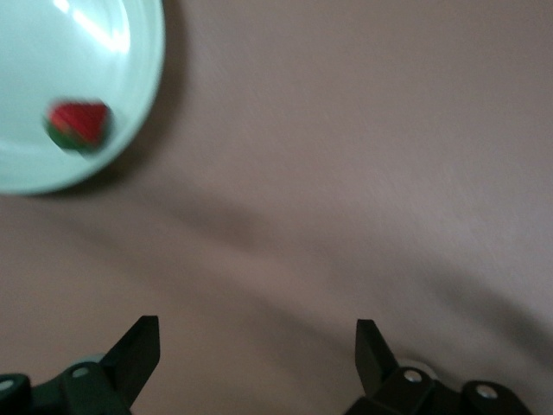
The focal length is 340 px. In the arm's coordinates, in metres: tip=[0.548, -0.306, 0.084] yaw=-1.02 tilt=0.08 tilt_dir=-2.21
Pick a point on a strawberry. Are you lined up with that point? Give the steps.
Strawberry: at (78, 125)
Spot straight below the gripper: (262, 275)
Offset right in the image ≈ -0.109 m
Offset up in the image ≈ 0.109 m
Image right, in the arm's axes = (cos(yaw), sin(yaw)) = (cos(-1.02), sin(-1.02)) = (0.523, -0.852)
Image up, in the arm's axes = (-sin(yaw), cos(yaw)) = (0.852, 0.523)
Move = offset right × image right + offset up × image up = -0.109 × (0.523, -0.852) + 0.109 × (0.852, 0.523) = (0.036, 0.150) m
Target = tip + move = (0.548, -0.306) + (0.036, 0.150) = (0.584, -0.156) m
Length of the move = √(0.036² + 0.150²) = 0.154 m
Lined up (within 0.02 m)? 0.154 ≥ 0.02, so no
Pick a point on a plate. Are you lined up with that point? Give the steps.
Plate: at (67, 49)
Spot straight below the gripper: (262, 275)
Offset right in the image ≈ -0.122 m
Offset up in the image ≈ 0.159 m
Image right, in the arm's axes = (cos(yaw), sin(yaw)) = (cos(-1.02), sin(-1.02)) = (0.523, -0.852)
Image up, in the arm's axes = (-sin(yaw), cos(yaw)) = (0.852, 0.523)
Move = offset right × image right + offset up × image up = -0.122 × (0.523, -0.852) + 0.159 × (0.852, 0.523) = (0.072, 0.187) m
Target = tip + move = (0.548, -0.306) + (0.072, 0.187) = (0.620, -0.119) m
Length of the move = √(0.072² + 0.187²) = 0.200 m
Lined up (within 0.02 m)? 0.200 ≥ 0.02, so no
